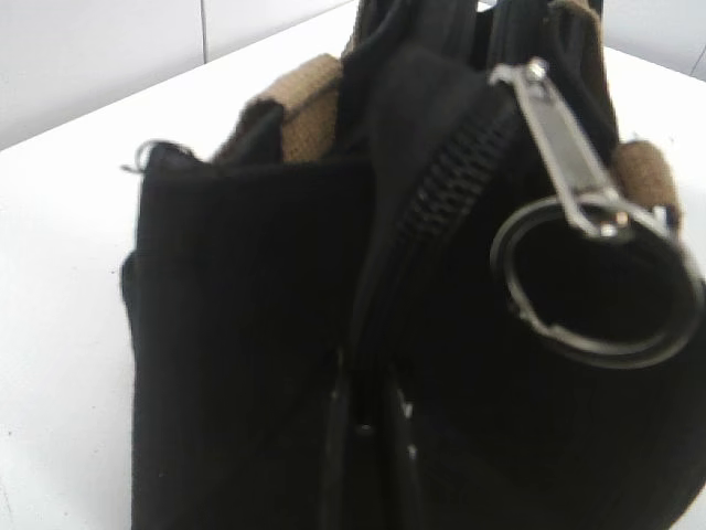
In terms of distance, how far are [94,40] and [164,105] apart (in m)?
0.092

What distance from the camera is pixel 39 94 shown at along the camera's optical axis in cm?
42.4

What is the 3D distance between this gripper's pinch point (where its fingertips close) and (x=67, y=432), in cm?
18.1

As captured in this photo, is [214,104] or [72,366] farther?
[214,104]

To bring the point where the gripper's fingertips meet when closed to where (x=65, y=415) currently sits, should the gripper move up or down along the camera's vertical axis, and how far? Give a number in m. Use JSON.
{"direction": "down", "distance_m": 0.041}

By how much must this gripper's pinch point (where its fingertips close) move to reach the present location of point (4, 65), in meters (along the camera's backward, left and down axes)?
(-0.272, 0.255, -0.165)

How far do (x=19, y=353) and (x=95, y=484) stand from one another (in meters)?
0.078

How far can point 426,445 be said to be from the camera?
7.9cm

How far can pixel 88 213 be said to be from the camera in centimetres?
32.9

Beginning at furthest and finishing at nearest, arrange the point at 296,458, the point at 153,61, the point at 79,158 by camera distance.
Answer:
1. the point at 153,61
2. the point at 79,158
3. the point at 296,458

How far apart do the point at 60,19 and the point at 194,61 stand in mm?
138

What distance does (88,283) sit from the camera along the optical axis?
0.294 metres

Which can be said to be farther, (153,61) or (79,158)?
(153,61)

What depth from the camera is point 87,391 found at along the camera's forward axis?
0.830 feet

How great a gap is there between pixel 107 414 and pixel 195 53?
389mm

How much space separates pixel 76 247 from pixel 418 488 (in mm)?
294

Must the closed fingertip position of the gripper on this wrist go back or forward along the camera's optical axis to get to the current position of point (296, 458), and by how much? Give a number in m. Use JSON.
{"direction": "back", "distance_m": 0.044}

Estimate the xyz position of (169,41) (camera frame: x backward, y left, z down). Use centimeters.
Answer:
(-49.8, 17.1, -19.0)

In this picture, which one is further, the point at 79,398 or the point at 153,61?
the point at 153,61

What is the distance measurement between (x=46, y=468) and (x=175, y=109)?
0.272m

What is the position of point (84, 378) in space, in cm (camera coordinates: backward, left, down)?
(-25.7, 12.8, 6.0)

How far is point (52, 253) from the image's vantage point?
30.5 centimetres

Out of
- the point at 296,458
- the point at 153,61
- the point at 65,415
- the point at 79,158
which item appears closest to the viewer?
the point at 296,458

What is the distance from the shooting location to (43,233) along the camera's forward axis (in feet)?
1.027

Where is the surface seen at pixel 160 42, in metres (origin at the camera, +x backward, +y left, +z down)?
(-0.491, 0.176, -0.187)

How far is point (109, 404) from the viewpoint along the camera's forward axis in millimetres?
251

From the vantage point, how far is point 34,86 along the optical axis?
0.418m
